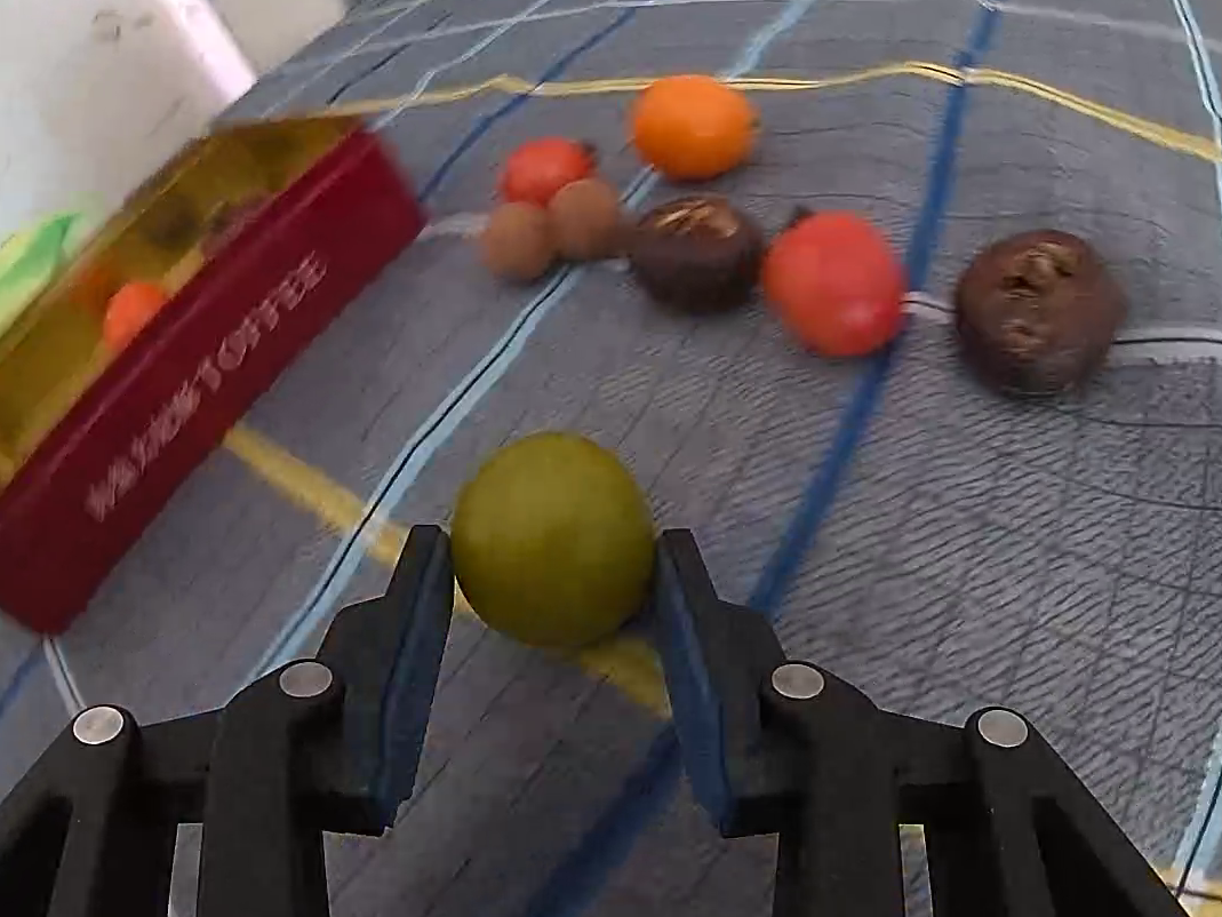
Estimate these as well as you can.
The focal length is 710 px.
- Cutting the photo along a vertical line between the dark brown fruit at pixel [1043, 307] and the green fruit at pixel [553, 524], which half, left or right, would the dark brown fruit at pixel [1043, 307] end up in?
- Right.
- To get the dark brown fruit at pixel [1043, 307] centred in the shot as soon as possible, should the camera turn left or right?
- Right.
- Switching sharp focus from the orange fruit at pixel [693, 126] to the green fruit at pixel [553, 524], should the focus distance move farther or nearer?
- Nearer.
